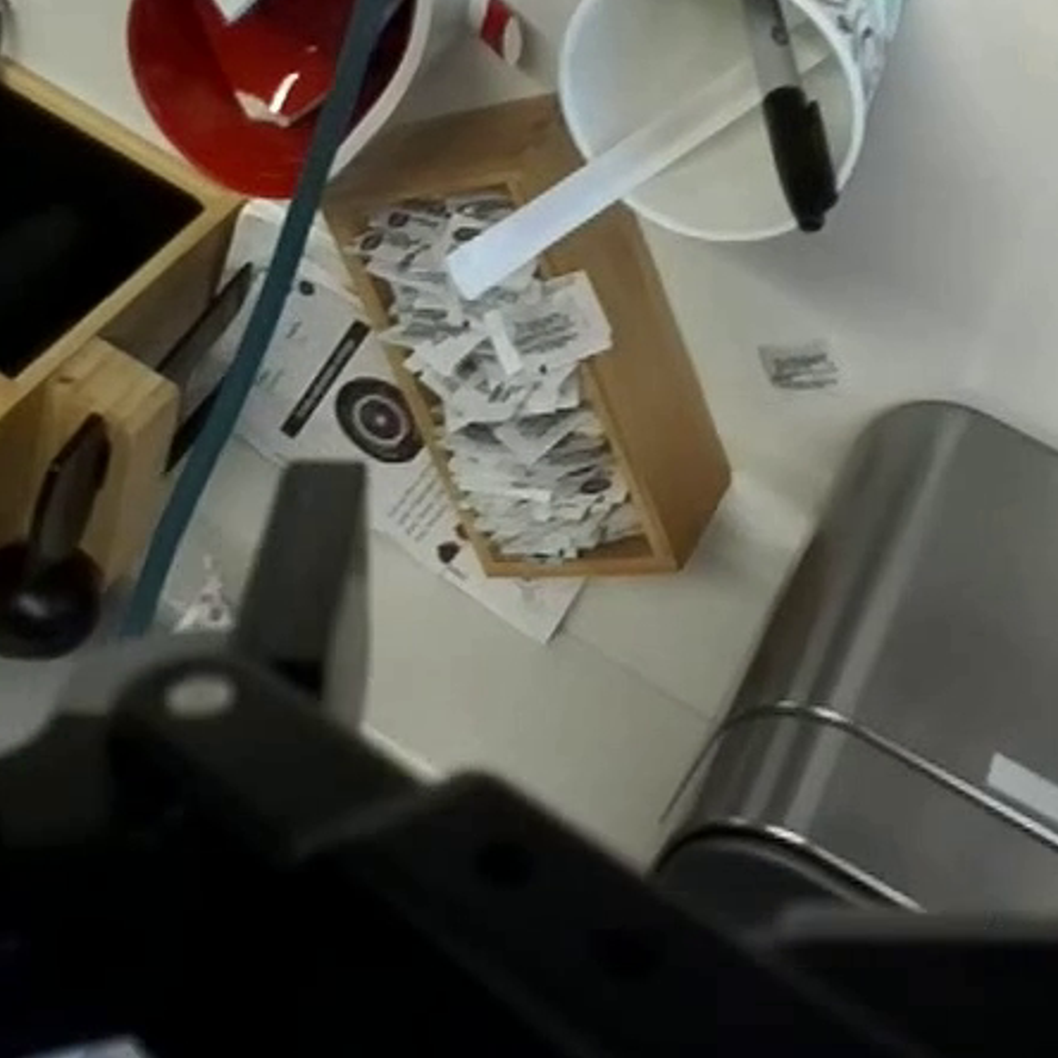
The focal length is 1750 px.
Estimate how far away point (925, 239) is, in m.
0.607
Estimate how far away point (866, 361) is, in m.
0.644
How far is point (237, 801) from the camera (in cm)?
10.3
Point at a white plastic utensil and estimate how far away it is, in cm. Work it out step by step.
Position in the image: (727, 103)
Endpoints: (452, 284), (758, 80)
Apparent size = √((758 - 452)² + (284 - 80)²) = 368 px
Real size ≈ 10.6 cm
Distance = focal length · real size / apparent size = 1750 · 10.6 / 368 = 50.4 cm
